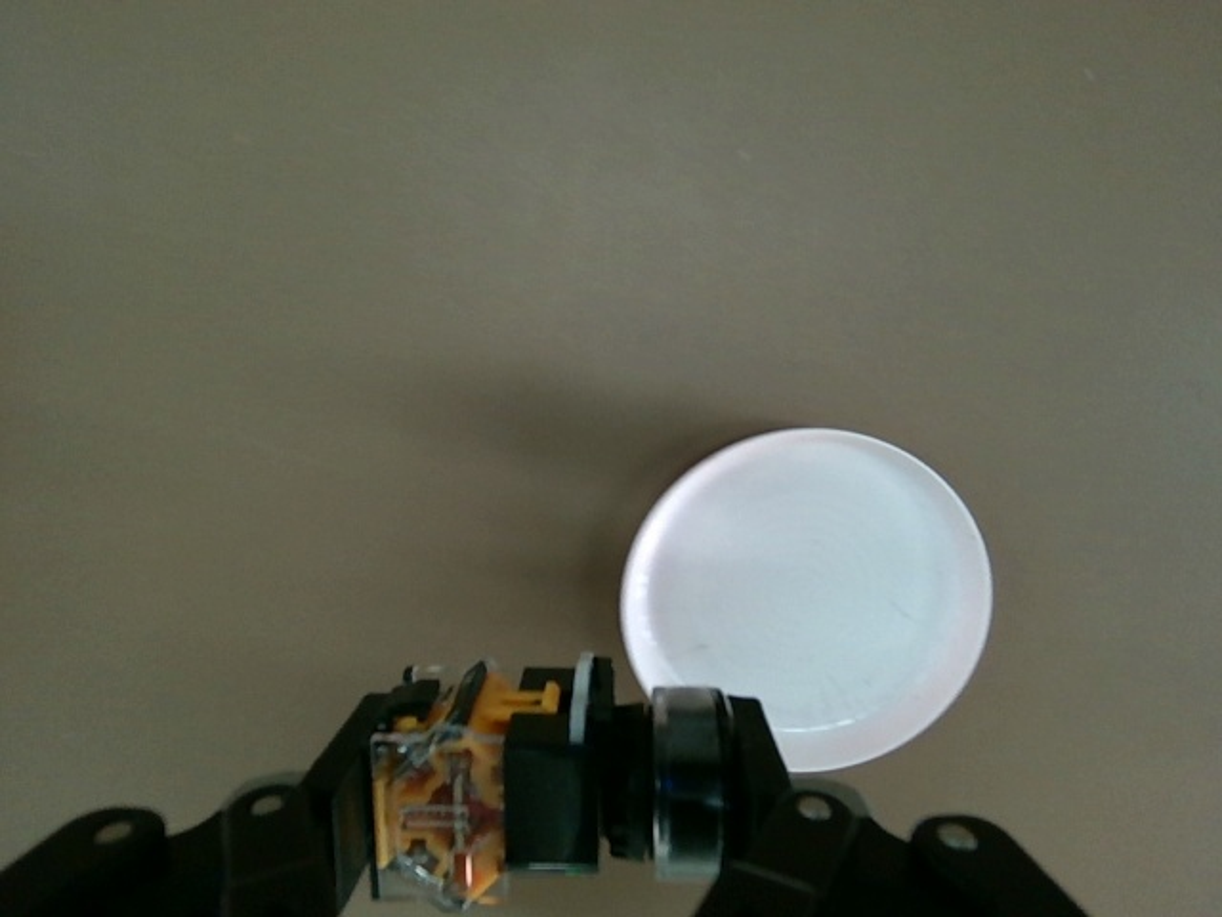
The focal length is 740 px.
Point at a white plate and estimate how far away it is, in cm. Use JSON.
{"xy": [808, 577], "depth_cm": 38.5}
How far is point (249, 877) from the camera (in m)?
0.094
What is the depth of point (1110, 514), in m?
0.374
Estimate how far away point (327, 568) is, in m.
0.393
